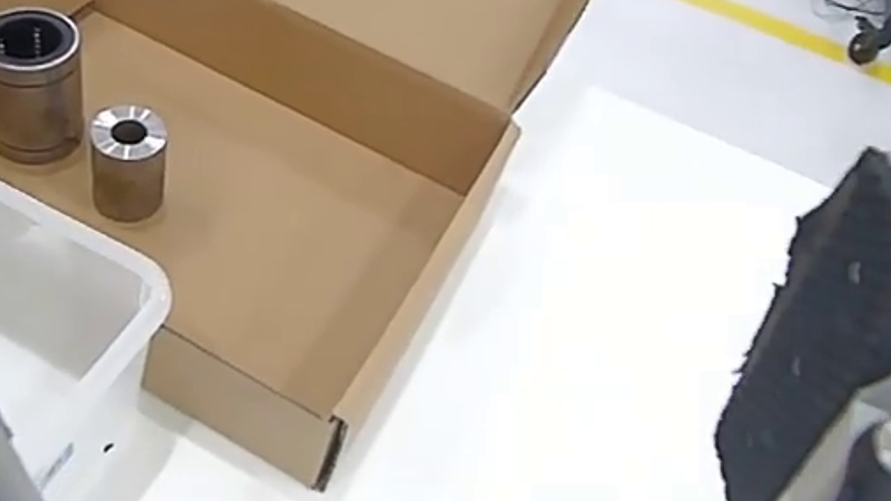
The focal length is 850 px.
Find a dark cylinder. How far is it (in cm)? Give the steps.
Pixel: (32, 48)
Edges: (26, 9), (34, 163)
Size in pixels = √((34 − 26)² + (163 − 9)²) = 154 px
Physical size ≈ 8.2 cm
Distance from the camera = focal length × physical size ÷ size in pixels = 850 × 8.2 ÷ 154 = 45.3 cm
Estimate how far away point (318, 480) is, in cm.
35.9
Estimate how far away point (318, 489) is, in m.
0.363
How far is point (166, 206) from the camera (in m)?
0.459
